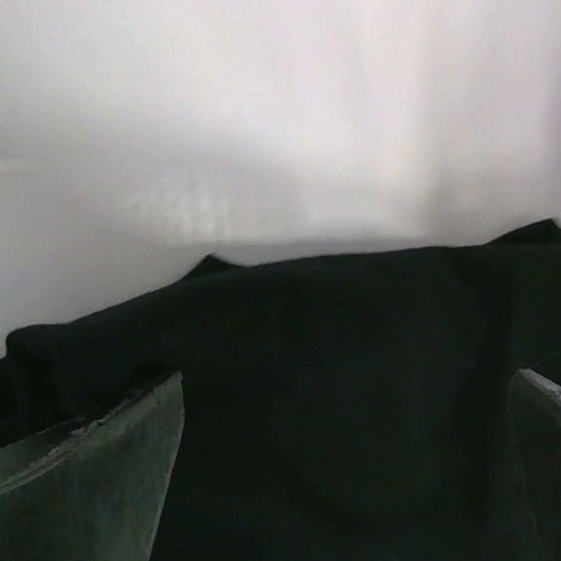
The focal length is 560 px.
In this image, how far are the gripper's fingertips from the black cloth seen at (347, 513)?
85 mm.
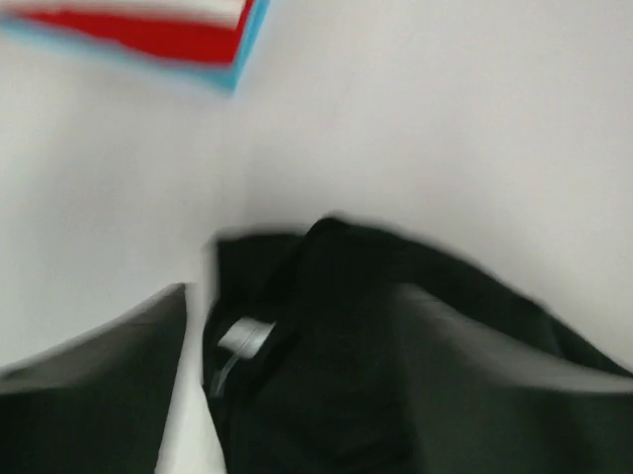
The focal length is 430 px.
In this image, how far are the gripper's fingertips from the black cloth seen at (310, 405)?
135 mm.
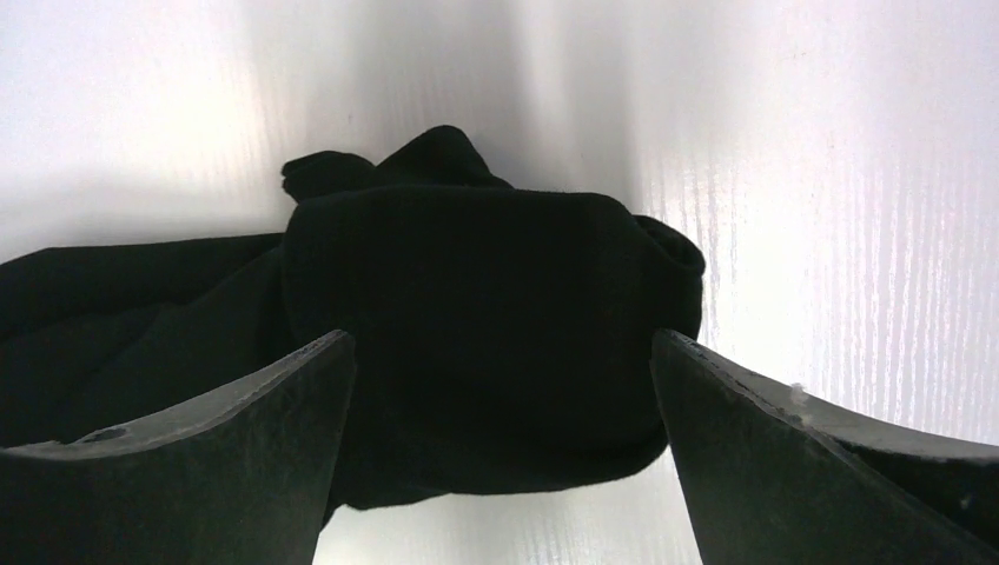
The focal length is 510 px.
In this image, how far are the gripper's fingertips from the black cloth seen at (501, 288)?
26 mm.
